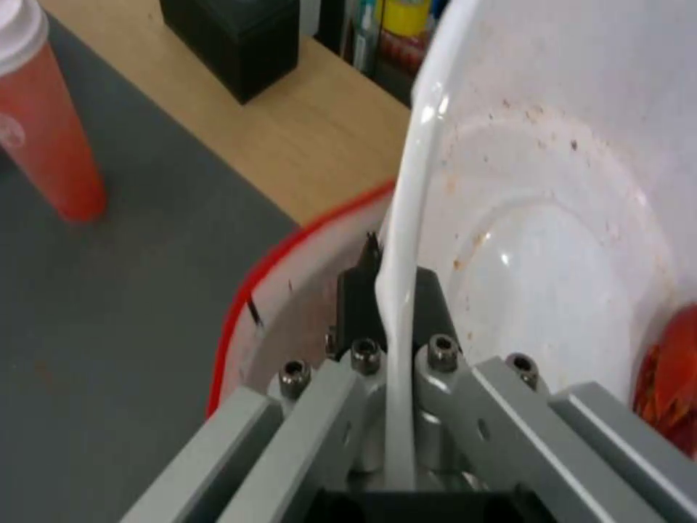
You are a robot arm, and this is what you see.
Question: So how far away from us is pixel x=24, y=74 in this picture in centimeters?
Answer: 30.0 centimetres

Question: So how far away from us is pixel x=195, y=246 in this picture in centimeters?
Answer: 44.6 centimetres

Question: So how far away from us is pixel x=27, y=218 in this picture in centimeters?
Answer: 41.9 centimetres

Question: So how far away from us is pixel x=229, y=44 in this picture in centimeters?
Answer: 50.2 centimetres

